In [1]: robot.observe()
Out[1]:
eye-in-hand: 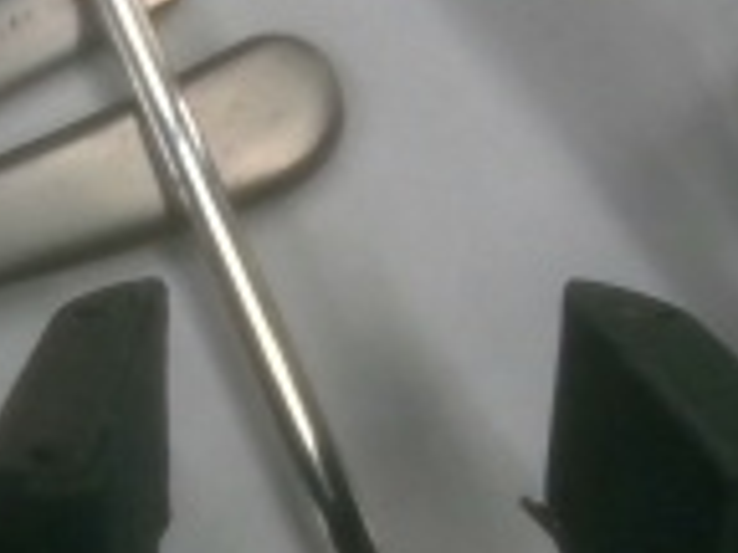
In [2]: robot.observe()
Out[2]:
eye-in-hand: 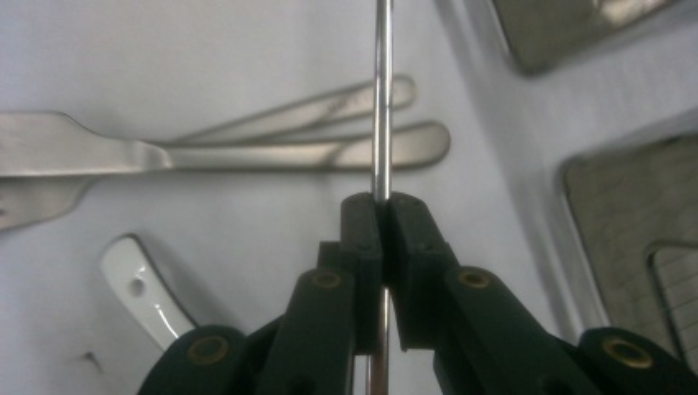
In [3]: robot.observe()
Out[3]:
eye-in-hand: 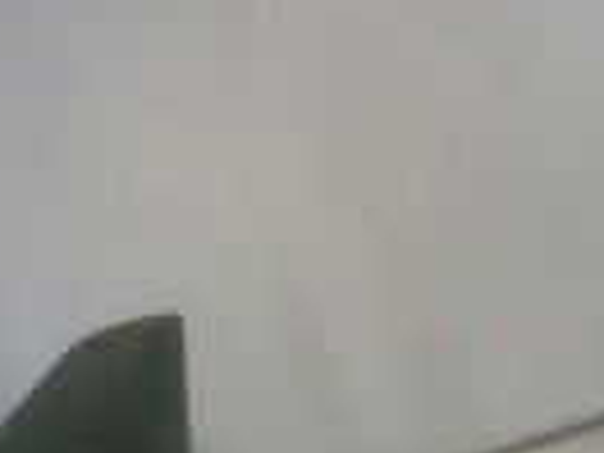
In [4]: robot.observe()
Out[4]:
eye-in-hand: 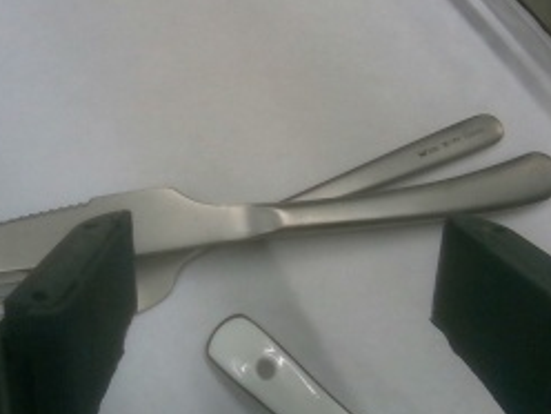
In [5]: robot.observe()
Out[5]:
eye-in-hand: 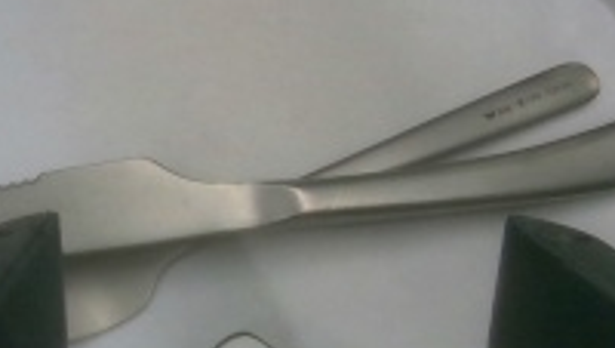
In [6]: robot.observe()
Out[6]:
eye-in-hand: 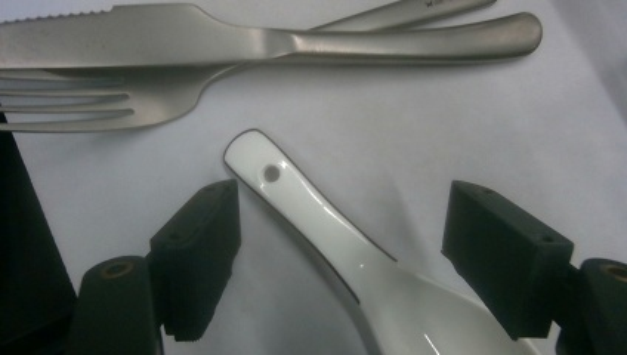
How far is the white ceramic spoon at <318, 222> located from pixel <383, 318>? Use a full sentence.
The segment joining the white ceramic spoon at <318, 222> and pixel <383, 318> has a length of 3.5 cm.
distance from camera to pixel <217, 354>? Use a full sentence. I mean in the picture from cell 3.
In camera coordinates, pixel <217, 354> has a depth of 18.6 cm.
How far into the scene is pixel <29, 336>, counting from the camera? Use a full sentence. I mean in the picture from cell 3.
Along the camera's viewing axis, pixel <29, 336> is 18.5 cm out.
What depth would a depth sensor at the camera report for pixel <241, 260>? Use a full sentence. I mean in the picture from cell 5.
Seen from the camera, pixel <241, 260> lies at a depth of 16.2 cm.
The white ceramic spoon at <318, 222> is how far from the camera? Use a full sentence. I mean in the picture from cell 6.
The white ceramic spoon at <318, 222> sits 10.8 cm from the camera.
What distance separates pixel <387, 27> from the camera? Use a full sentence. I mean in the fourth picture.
The distance between the lens and pixel <387, 27> is 20.6 cm.
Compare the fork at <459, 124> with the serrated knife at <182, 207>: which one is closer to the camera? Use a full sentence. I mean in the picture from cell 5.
Between the fork at <459, 124> and the serrated knife at <182, 207>, the one closer to the camera is the serrated knife.
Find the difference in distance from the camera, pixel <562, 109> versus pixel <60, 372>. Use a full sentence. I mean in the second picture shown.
The difference in camera distance, pixel <562, 109> minus pixel <60, 372>, is 3.1 cm.
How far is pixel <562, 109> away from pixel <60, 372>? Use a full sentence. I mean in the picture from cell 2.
A straight line from pixel <562, 109> to pixel <60, 372> would be 22.7 cm long.
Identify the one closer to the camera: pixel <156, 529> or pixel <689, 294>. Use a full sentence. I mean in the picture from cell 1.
Out of pixel <156, 529> and pixel <689, 294>, closest to the camera is pixel <156, 529>.
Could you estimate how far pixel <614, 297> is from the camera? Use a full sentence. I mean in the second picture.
From where the picture was taken, pixel <614, 297> is about 14.8 cm away.
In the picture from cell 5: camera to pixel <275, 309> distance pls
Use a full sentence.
Pixel <275, 309> is at a depth of 15.9 cm.
